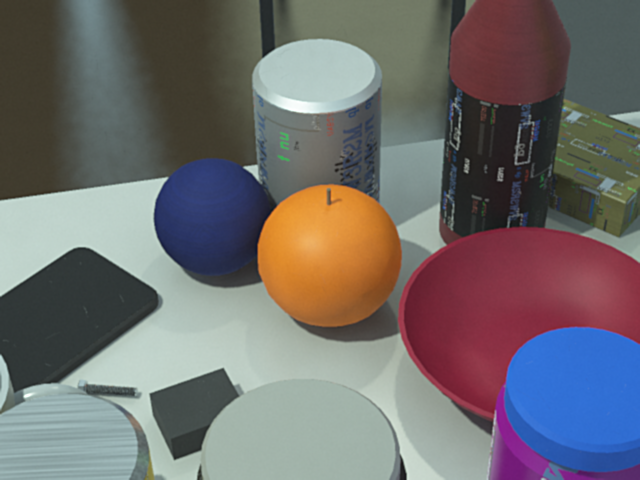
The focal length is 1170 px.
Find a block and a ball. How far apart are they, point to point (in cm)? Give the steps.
Block: at (191, 410), depth ≈ 59.8 cm
Ball: at (211, 216), depth ≈ 65.3 cm
Gap in the image plane ≈ 10.0 cm
Depth gap = 65.3 - 59.8 = 5.5 cm
Total distance = sqrt(gap in the image plane^2 + depth gap^2) = sqrt(10.0^2 + 5.5^2) = 11.4 cm
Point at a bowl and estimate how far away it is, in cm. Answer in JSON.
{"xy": [510, 304], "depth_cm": 67.0}
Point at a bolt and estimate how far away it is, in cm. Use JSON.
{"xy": [107, 389], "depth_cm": 62.5}
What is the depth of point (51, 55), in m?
2.463
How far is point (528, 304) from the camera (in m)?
0.670
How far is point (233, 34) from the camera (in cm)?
251.5
